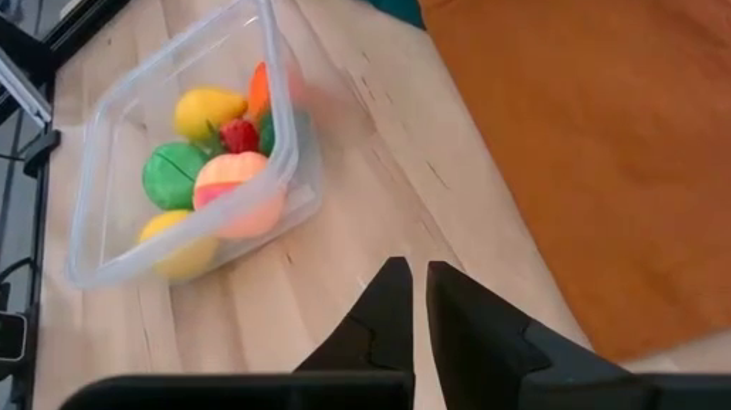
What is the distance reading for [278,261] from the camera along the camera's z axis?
285mm

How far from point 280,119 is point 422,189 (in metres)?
0.085

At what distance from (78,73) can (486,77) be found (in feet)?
1.823

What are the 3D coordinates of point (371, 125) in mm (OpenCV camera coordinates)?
(4, -51, 294)

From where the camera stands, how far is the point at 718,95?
193mm

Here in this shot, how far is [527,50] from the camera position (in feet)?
0.830

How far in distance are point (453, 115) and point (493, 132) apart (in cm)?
3.0

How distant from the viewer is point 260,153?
0.955 feet

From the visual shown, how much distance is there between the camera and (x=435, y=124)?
10.62 inches

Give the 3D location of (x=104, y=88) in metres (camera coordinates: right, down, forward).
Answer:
(-0.303, -0.135, 0.528)

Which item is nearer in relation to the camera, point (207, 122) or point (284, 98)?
point (284, 98)

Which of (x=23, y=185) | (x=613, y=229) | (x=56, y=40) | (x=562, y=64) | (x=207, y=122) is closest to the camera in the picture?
(x=613, y=229)

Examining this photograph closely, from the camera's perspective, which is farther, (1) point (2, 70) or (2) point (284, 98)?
(1) point (2, 70)

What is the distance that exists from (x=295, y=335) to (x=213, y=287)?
80 mm

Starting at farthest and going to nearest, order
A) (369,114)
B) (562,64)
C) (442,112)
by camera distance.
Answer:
(369,114) > (442,112) > (562,64)

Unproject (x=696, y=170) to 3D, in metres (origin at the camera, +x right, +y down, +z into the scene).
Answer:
(0.135, -0.014, 0.187)

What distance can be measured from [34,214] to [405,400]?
568 mm

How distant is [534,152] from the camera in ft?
0.748

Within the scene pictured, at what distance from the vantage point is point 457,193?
0.799 feet

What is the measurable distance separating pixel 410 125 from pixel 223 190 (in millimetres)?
119

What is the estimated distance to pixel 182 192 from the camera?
0.301 m

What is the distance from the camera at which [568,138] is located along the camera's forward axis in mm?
222

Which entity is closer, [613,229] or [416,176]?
[613,229]
